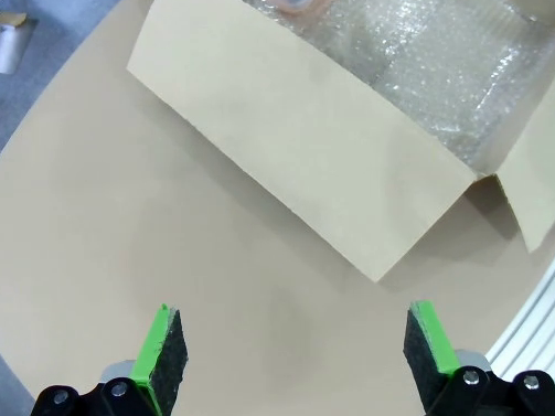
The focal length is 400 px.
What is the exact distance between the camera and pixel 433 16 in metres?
0.39

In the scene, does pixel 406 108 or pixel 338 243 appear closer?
pixel 338 243

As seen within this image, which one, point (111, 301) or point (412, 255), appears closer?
point (412, 255)

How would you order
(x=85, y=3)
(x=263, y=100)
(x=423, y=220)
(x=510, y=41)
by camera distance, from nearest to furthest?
(x=423, y=220) → (x=263, y=100) → (x=510, y=41) → (x=85, y=3)

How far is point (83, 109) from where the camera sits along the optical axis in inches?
17.26

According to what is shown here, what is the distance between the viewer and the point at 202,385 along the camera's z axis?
1.269ft

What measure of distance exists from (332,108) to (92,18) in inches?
66.54

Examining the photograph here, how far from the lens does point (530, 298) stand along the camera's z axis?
0.36m

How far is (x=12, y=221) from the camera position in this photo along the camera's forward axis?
17.13 inches

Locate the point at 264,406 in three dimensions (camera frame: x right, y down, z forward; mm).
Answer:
(-14, 204, 377)

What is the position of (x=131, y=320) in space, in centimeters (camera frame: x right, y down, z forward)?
(-15.8, 12.2, 40.3)

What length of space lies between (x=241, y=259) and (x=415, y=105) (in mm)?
237

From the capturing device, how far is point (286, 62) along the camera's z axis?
0.32 metres

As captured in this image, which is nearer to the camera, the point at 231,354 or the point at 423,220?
the point at 423,220

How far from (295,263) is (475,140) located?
22.1 centimetres

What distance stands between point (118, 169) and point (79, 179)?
5.4cm

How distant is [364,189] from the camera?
325 millimetres

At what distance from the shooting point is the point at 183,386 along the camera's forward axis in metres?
0.39

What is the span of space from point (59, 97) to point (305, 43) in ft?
1.09

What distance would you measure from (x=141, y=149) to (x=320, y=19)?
0.802 ft

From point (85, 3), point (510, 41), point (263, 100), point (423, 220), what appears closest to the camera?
point (423, 220)

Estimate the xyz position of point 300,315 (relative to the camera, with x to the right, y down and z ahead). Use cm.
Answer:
(2.3, 10.5, 38.4)

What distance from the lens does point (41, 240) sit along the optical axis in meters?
0.43
